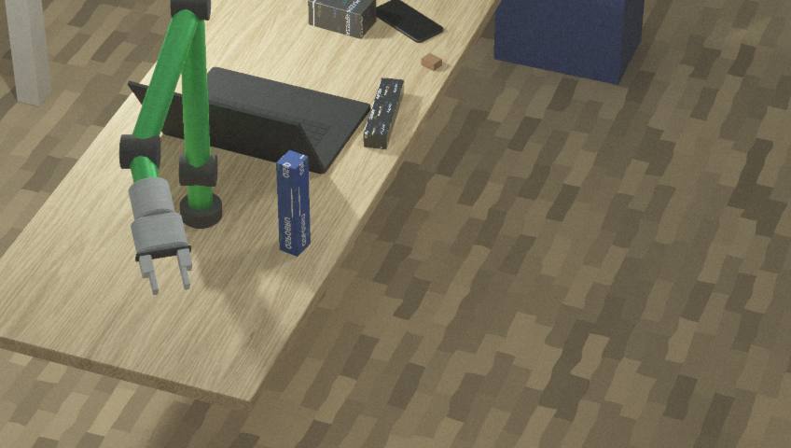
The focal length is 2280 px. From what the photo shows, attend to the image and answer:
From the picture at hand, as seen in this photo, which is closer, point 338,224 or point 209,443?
point 338,224

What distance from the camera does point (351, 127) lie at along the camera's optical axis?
4564 mm

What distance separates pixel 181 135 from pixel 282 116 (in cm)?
20.9

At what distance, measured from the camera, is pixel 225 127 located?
440.1 centimetres

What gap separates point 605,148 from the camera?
18.754 ft

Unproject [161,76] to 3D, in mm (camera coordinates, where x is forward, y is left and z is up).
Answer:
(4059, 416, 263)

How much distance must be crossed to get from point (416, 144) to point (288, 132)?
1.451 metres

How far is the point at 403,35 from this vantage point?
15.881ft

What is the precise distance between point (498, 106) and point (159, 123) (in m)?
1.930

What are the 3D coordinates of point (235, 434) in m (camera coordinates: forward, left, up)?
(4.913, 0.345, -0.453)

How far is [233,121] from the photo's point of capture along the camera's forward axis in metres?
4.354

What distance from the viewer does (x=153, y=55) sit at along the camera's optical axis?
603.4cm

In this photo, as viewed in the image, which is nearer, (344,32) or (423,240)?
(344,32)

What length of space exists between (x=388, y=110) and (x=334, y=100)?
0.429ft

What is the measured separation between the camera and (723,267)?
535.5 centimetres

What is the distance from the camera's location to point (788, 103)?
19.262 feet

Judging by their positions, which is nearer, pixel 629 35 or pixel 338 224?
pixel 338 224
